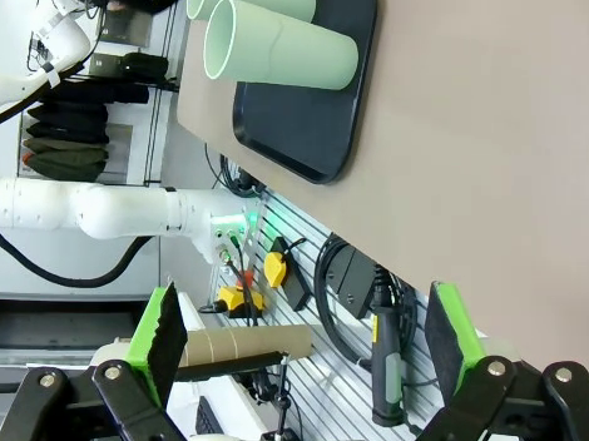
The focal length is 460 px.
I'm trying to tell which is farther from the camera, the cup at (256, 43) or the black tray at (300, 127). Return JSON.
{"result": "black tray"}

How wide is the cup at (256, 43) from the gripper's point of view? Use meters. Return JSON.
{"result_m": 0.072}

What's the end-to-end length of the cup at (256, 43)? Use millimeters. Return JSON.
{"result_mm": 170}

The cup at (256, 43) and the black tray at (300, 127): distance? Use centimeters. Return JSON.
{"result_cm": 19.7}

